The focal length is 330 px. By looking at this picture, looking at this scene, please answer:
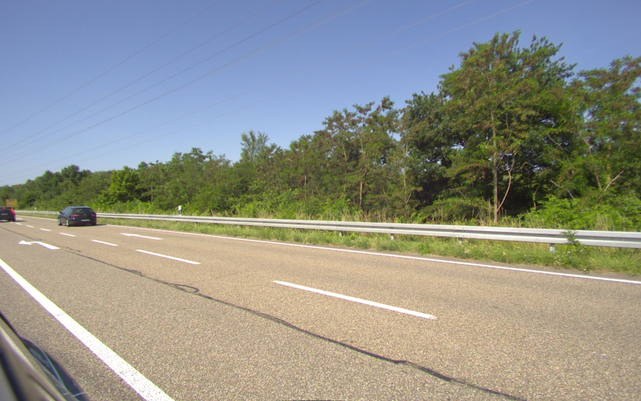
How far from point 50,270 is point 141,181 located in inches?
1528

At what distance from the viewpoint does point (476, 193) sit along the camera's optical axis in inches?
750

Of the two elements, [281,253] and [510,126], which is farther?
[510,126]

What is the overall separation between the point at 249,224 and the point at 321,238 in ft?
14.7

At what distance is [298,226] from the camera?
497 inches

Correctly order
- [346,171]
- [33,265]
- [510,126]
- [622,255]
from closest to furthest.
[622,255], [33,265], [510,126], [346,171]

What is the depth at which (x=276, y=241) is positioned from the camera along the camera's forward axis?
41.4 feet

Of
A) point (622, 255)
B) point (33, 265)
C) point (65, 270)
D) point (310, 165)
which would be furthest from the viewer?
point (310, 165)

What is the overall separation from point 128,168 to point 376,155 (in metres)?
37.1

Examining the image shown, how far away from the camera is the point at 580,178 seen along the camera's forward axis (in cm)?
1662

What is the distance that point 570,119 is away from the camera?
16259 millimetres

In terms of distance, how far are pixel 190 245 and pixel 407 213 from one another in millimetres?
13627

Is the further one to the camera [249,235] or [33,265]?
[249,235]

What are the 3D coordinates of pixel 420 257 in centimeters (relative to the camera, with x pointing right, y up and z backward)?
(269, -144, -851)

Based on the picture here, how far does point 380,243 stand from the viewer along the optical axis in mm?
9999

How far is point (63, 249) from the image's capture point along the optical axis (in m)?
11.4

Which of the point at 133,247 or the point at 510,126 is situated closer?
the point at 133,247

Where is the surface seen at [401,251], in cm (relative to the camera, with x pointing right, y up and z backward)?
(237, -140, -922)

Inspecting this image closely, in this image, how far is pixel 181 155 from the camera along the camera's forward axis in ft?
133

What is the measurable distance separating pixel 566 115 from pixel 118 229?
2576 centimetres

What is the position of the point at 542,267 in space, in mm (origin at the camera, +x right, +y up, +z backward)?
(4742, -1392, -6978)

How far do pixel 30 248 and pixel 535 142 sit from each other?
22.4 metres

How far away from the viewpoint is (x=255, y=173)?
31.1 m
